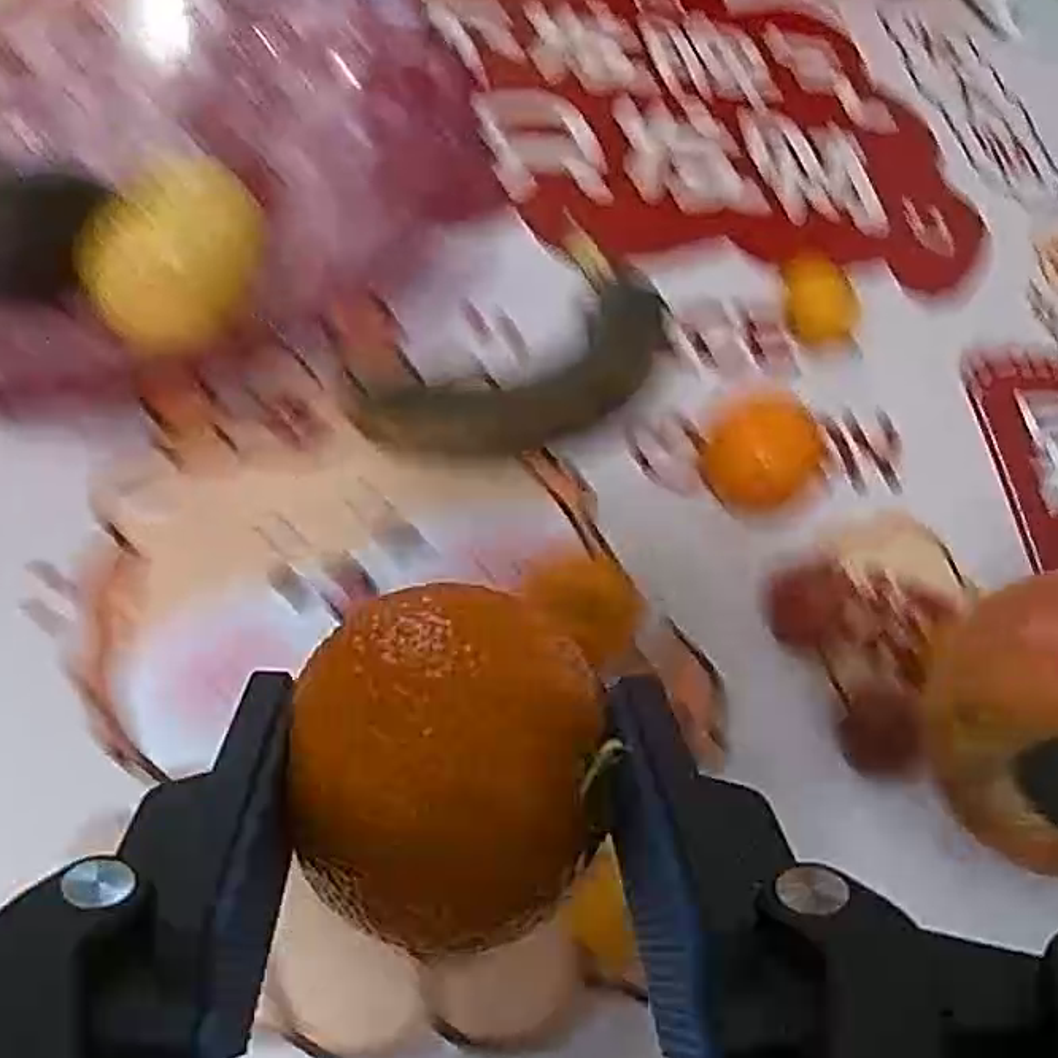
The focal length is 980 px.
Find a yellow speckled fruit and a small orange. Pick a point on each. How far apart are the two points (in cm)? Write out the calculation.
Yellow speckled fruit: at (167, 258), depth ≈ 31.4 cm
Small orange: at (758, 445), depth ≈ 32.2 cm
Difference across the image ≈ 20.9 cm
Depth difference = 32.2 - 31.4 = 0.8 cm
Distance = √(difference across the image² + depth difference²) = √(20.9² + 0.8²) = 20.9 cm
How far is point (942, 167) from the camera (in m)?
0.480
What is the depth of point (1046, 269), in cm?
44.2
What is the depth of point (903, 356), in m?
0.395
